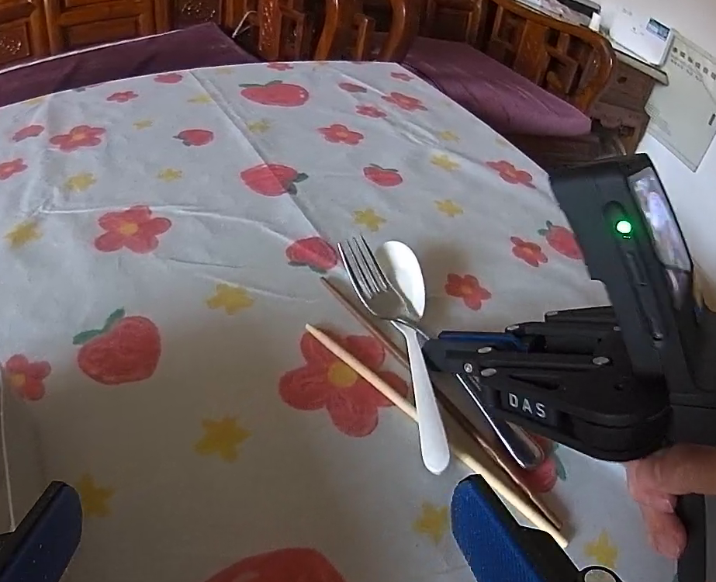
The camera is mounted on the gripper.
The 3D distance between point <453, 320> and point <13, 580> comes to 28.6 cm.
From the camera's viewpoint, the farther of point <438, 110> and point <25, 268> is point <438, 110>.
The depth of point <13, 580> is 5.8 cm.
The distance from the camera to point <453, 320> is 31.4 cm.
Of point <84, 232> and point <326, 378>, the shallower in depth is point <326, 378>.
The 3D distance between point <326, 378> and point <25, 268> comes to 21.5 cm.
